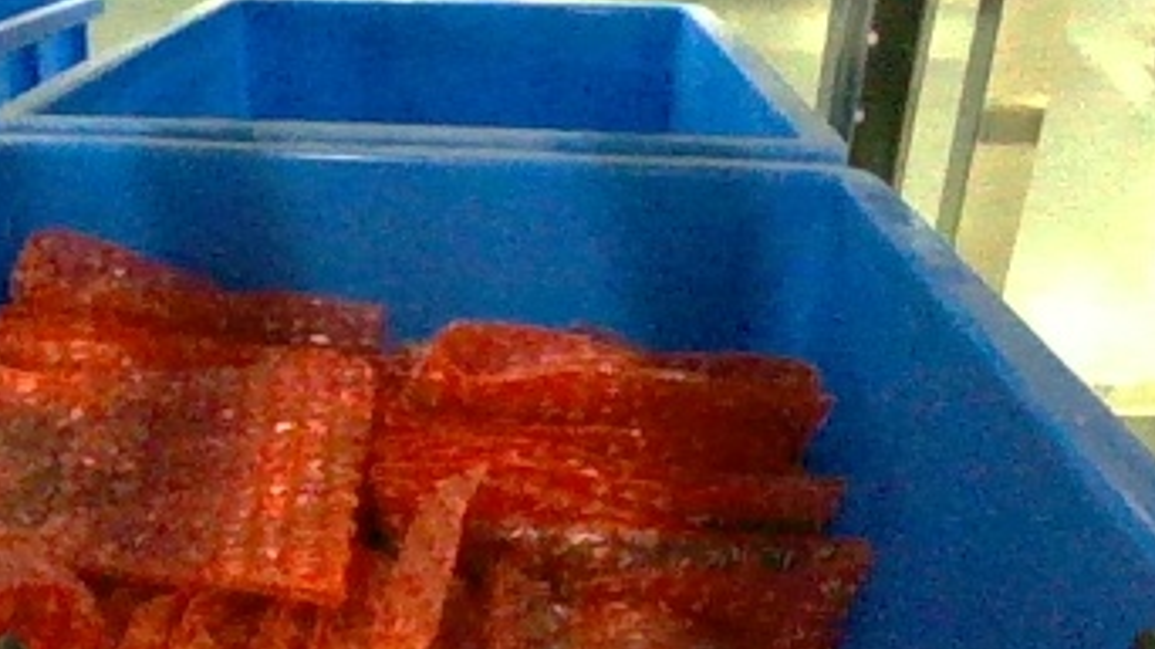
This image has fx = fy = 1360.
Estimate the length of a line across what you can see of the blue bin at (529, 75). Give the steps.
Real size ≈ 34.4 cm
Edge pixels: (94, 61), (783, 84)
Size in the image = √((783 − 94)² + (84 − 61)²) = 689 px
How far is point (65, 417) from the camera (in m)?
0.447
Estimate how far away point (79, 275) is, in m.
0.488
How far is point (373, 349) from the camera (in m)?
0.490
